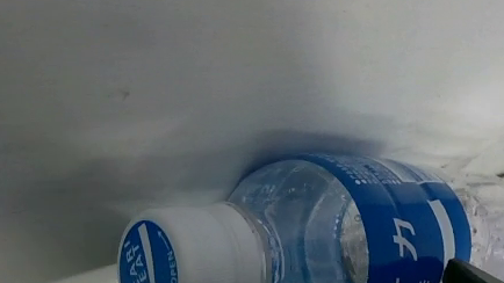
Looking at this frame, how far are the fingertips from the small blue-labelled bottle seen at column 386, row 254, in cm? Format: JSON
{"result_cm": 3.4}
